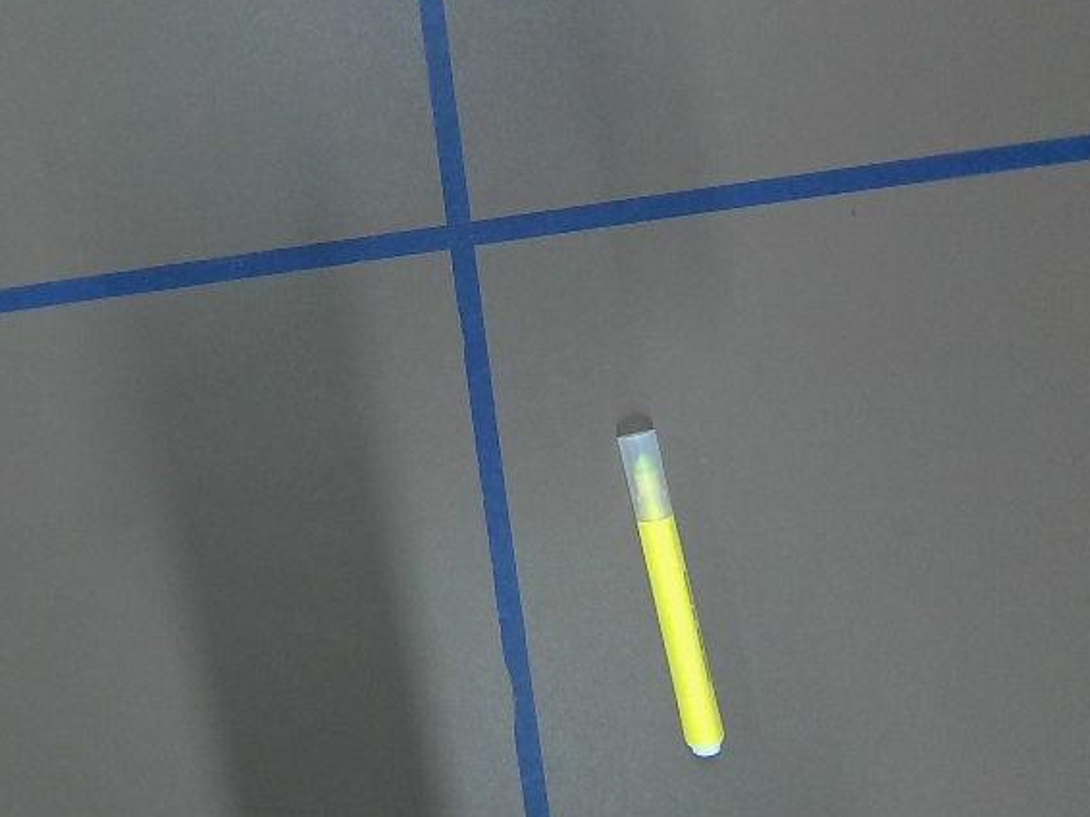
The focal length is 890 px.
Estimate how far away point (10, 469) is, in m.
0.378
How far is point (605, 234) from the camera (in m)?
0.366
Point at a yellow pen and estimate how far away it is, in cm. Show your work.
Pixel: (638, 448)
Opposite edges: (635, 434), (708, 755)
Apparent span = √((708 − 635)² + (755 − 434)²) = 329 px
Real span ≈ 13.3 cm
Depth = focal length × real span / apparent span = 890 × 13.3 / 329 = 36.0 cm
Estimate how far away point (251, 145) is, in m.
0.370
